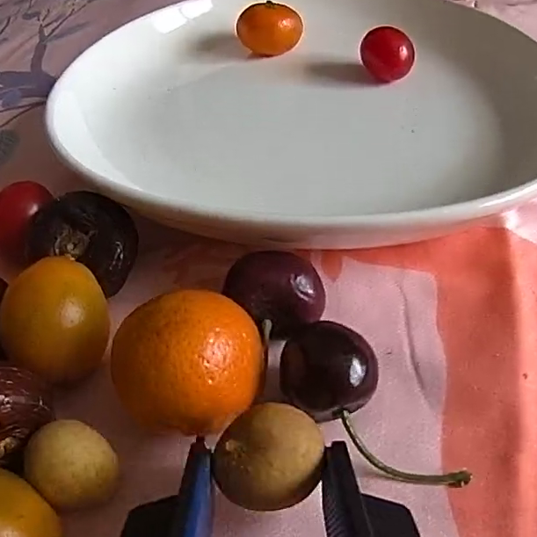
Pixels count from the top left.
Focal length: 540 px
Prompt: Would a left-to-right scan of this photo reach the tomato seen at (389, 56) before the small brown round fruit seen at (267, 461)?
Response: no

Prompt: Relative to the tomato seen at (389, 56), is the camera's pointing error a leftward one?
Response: yes

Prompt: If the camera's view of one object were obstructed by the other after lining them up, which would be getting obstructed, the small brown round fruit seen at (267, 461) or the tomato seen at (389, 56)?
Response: the tomato

